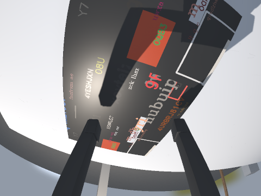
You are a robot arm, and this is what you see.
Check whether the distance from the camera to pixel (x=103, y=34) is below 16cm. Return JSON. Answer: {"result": true}
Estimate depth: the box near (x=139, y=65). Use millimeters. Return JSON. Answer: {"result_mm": 102}
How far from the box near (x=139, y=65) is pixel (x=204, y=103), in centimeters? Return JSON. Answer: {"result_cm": 12.8}
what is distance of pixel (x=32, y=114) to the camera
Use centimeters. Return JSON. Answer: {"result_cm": 21.1}
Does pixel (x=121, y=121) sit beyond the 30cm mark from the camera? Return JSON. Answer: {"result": false}
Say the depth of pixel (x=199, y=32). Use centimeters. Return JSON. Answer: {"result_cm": 7.9}
